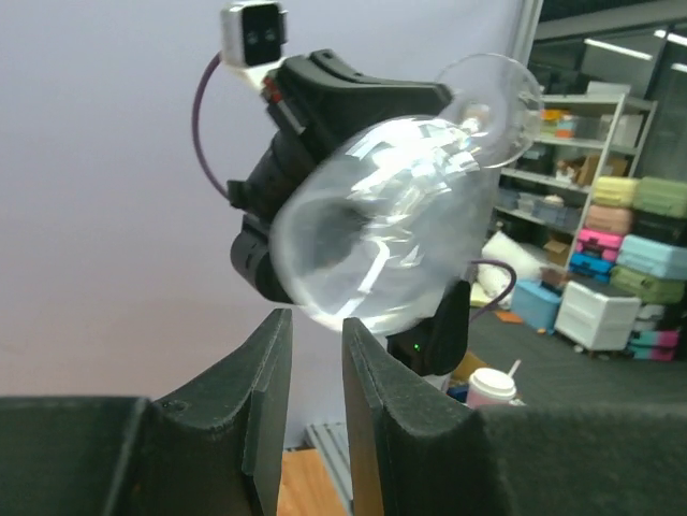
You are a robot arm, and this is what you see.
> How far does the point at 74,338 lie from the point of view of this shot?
0.75 m
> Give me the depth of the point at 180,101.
0.70 m
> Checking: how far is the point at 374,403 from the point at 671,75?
5.27 m
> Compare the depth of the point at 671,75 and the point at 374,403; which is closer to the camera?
the point at 374,403
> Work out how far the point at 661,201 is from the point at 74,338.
4.09 m
